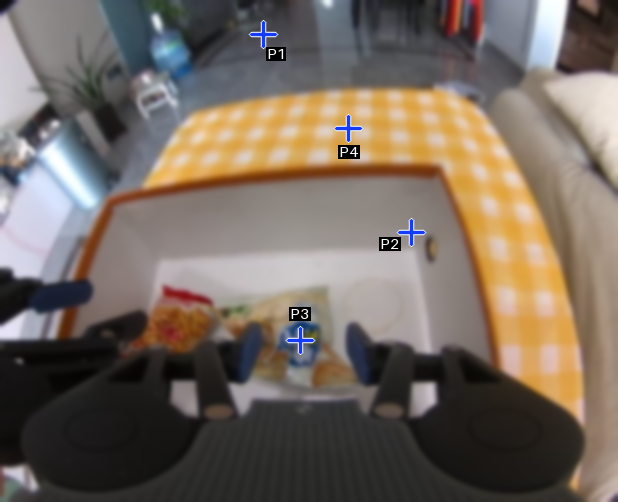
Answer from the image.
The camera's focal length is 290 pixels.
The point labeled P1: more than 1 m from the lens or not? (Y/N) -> Y
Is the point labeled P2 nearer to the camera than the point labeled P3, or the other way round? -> point labeled P3
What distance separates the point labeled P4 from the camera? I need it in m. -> 0.402
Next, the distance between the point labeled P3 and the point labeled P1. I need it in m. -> 2.881
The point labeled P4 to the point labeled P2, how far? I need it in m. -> 0.230
